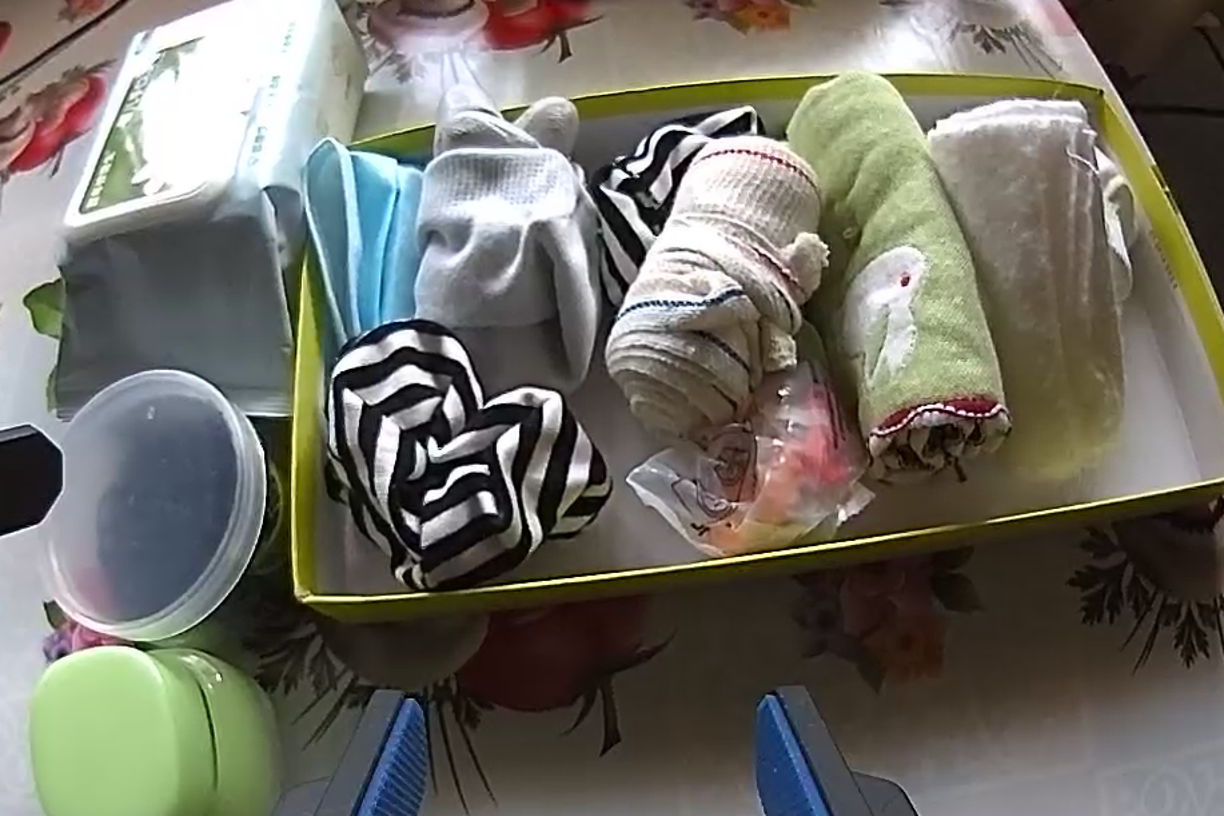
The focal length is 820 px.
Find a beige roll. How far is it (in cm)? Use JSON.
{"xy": [708, 285], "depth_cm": 18.7}
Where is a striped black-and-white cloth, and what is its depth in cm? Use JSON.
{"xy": [454, 458], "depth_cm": 19.8}
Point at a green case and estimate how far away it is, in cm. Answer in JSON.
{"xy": [147, 745], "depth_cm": 16.6}
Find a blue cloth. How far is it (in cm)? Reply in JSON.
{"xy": [361, 218], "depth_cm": 23.4}
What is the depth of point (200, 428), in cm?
19.1
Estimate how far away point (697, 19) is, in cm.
30.0
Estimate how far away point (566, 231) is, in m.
0.21
